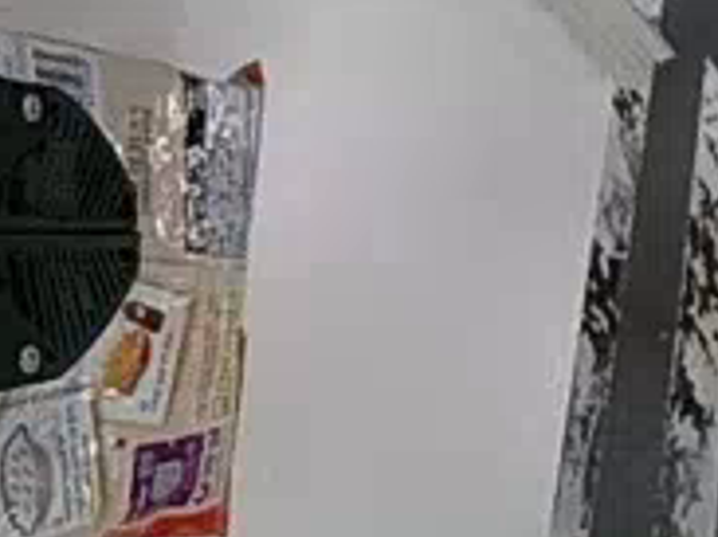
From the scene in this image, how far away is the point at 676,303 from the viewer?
2.366m

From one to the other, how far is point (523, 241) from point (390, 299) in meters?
0.124

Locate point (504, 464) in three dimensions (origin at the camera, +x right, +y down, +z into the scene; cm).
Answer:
(8.1, 10.9, 47.6)

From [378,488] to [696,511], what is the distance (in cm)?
225.8

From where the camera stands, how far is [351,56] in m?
0.408

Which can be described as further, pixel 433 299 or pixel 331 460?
pixel 433 299

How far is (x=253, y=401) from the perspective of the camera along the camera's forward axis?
1.164 feet

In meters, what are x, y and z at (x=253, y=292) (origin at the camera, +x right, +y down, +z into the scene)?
(-0.044, 0.009, 0.358)

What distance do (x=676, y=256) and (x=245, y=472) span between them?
2.250 metres

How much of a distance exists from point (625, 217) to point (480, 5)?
5.916 ft

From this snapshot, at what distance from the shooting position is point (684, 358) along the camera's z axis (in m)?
2.385

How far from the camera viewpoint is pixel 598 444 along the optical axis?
6.583 ft

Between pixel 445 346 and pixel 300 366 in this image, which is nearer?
pixel 300 366

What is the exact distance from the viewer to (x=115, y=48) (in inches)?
12.52

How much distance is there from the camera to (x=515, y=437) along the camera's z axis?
486 millimetres

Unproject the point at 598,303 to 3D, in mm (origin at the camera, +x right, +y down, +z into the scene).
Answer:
(581, 85, 2049)

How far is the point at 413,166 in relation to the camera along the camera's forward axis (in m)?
0.436

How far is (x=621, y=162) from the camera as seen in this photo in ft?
7.170

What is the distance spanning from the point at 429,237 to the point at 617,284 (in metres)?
1.800

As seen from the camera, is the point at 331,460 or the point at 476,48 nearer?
the point at 331,460

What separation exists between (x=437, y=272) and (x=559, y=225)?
0.126 m
